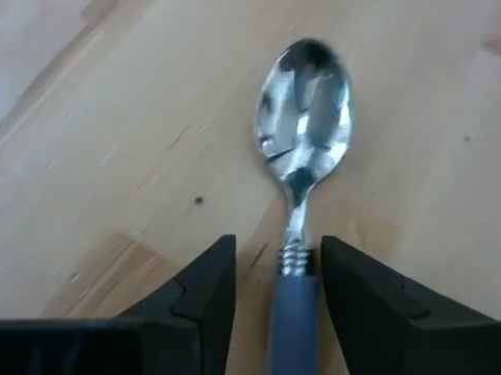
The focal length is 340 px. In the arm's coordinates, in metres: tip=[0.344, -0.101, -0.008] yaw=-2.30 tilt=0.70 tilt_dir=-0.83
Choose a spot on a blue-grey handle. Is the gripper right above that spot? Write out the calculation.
Blue-grey handle: pixel (293, 311)
Spot straight below the gripper: (280, 249)
Error right in the image ≈ 0.002 m
Error up in the image ≈ -0.019 m
Image right, in the arm's axes = (cos(yaw), sin(yaw)) = (cos(-2.30), sin(-2.30)) = (-0.666, -0.746)
Image up, in the arm's axes = (-sin(yaw), cos(yaw)) = (0.746, -0.666)
Move = error right × image right + error up × image up = 0.002 × (-0.666, -0.746) + (-0.019) × (0.746, -0.666) = (-0.016, 0.011) m
New position = tip + move = (0.344, -0.101) + (-0.016, 0.011) = (0.328, -0.090) m
Length of the move = √((-0.016)² + 0.011²) = 0.019 m
Lined up (within 0.02 m)? 0.019 < 0.02, so yes
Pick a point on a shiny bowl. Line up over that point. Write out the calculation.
Shiny bowl: pixel (304, 104)
Spot straight below the gripper: (280, 249)
Error right in the image ≈ 0.008 m
Error up in the image ≈ 0.047 m
Image right, in the arm's axes = (cos(yaw), sin(yaw)) = (cos(-2.30), sin(-2.30)) = (-0.666, -0.746)
Image up, in the arm's axes = (-sin(yaw), cos(yaw)) = (0.746, -0.666)
Move = error right × image right + error up × image up = 0.008 × (-0.666, -0.746) + 0.047 × (0.746, -0.666) = (0.030, -0.037) m
New position = tip + move = (0.344, -0.101) + (0.030, -0.037) = (0.374, -0.138) m
Length of the move = √(0.030² + (-0.037)²) = 0.048 m
Lined up already (within 0.02 m)? 0.048 ≥ 0.02, so no
